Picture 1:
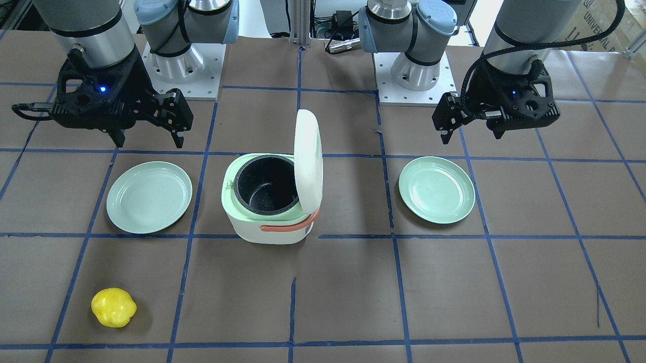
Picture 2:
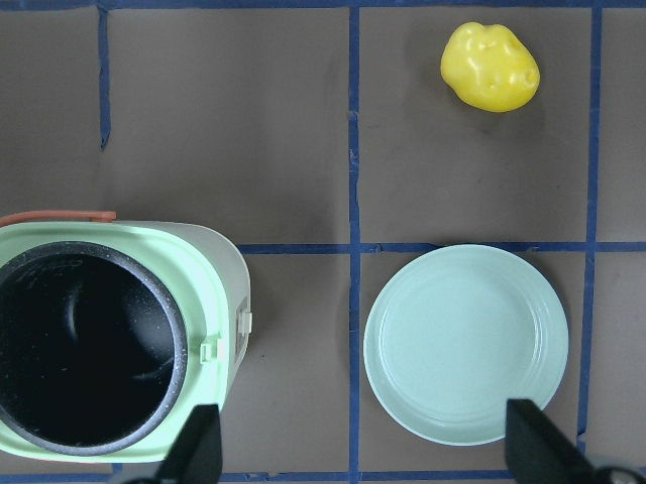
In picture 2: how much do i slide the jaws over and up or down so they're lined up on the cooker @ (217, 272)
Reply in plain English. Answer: To aim the arm at the cooker @ (217, 272), jog it 3.3 inches to the left and 0.9 inches up.
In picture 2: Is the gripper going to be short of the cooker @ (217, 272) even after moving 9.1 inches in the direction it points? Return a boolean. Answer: false
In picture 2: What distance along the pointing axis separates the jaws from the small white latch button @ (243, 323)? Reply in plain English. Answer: The small white latch button @ (243, 323) lies ahead of the gripper tips, along the gripper axis, by 8.4 inches.
